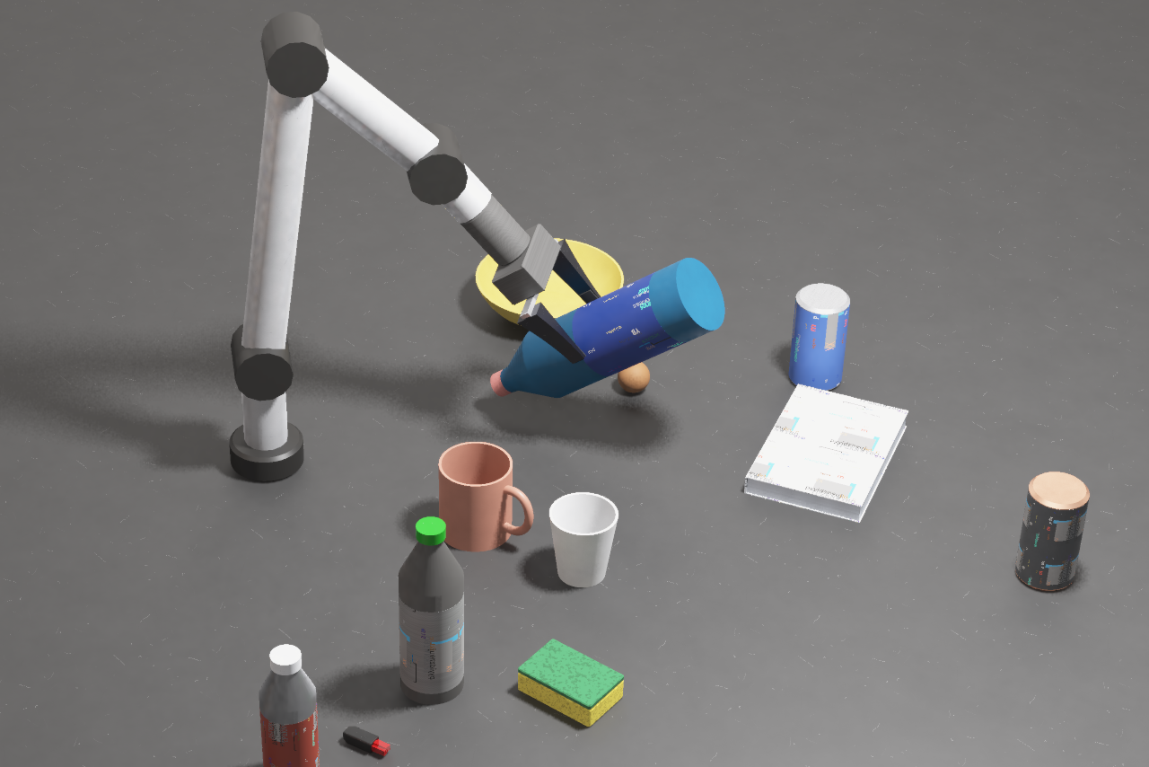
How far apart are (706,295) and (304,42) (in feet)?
1.82

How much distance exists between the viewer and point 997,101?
365.0 centimetres

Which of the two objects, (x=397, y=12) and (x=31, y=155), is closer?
(x=31, y=155)

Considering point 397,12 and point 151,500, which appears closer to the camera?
point 151,500

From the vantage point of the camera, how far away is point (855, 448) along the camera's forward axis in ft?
9.47

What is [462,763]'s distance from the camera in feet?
8.11

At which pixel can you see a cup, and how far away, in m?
(583,537), 2.648 m

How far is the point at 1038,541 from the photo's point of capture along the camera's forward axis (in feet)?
8.80

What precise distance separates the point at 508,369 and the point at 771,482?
34.4 cm

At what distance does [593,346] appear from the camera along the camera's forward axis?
2811 millimetres

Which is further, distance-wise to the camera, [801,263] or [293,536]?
[801,263]

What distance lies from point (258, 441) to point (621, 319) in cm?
44.3

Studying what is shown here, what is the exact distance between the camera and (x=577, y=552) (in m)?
2.67

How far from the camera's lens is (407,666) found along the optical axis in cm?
252.4

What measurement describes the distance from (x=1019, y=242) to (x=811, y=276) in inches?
11.99

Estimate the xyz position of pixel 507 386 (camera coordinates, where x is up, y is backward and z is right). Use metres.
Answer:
(-0.004, -2.925, -0.080)

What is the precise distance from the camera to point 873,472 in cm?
284.9

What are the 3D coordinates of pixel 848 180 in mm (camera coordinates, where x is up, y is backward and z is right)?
(286, -3447, 386)
